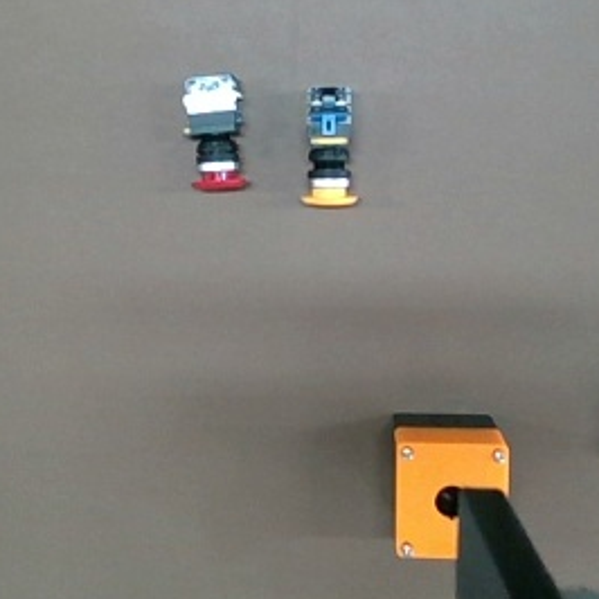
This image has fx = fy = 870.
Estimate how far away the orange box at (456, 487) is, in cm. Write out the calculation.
True span ≈ 7.1 cm
Opposite edges: (397, 487), (507, 487)
Span in the image = 507 - 397 = 110 px
Distance = focal length * true span / span in the image = 870 * 7.1 / 110 = 56.2 cm
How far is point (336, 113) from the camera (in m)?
0.583
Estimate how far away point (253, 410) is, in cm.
63.9
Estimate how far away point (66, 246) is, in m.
0.642
